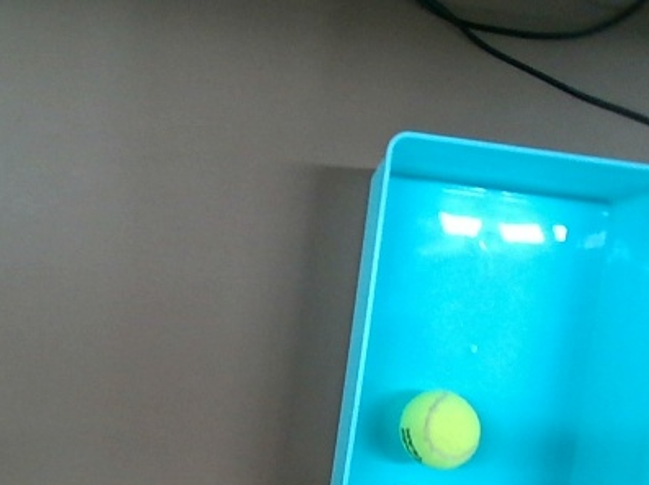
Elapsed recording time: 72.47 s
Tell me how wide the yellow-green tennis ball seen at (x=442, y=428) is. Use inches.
2.6 in
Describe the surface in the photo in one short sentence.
It is a plain, flat, grey-brown surface.
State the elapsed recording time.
72.47 s
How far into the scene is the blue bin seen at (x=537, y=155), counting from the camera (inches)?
18.2 in
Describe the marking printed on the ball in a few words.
Small dark lettering
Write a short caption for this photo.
Tennis ball in a blue bin
